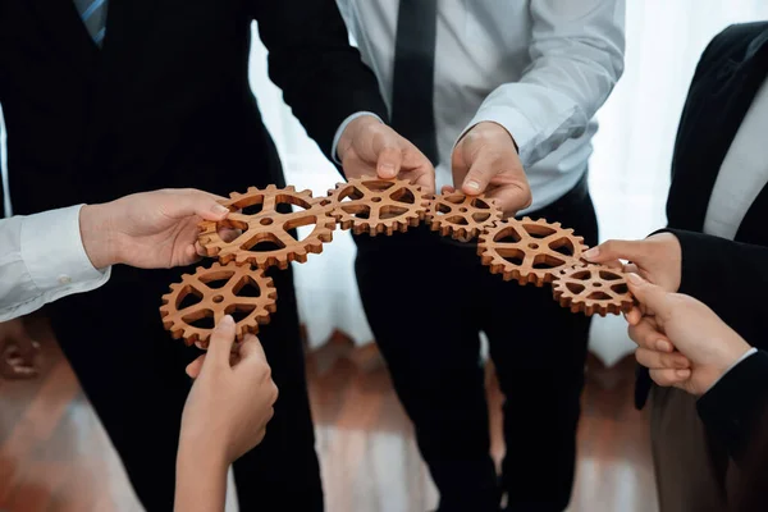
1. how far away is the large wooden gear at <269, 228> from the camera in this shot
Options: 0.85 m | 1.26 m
1.26 m
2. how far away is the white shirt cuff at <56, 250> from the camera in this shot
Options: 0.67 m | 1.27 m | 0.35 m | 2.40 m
1.27 m
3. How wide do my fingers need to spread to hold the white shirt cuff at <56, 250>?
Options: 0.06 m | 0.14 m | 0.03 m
0.06 m
